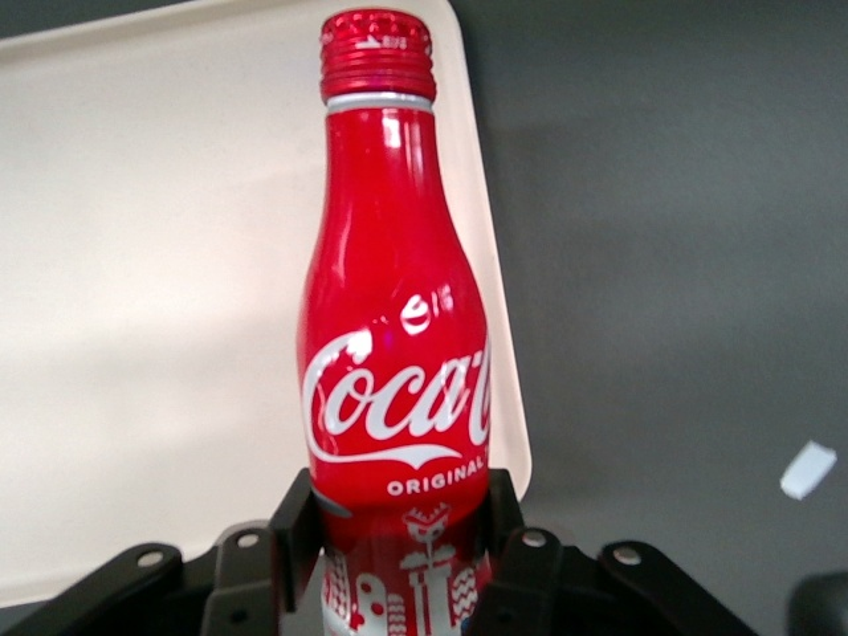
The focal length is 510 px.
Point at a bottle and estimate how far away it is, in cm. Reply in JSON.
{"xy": [392, 341], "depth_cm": 10.8}
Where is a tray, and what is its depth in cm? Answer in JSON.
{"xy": [163, 129], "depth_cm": 23.6}
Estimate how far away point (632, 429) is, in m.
0.27
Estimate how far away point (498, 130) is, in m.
0.24
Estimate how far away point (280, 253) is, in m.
0.25
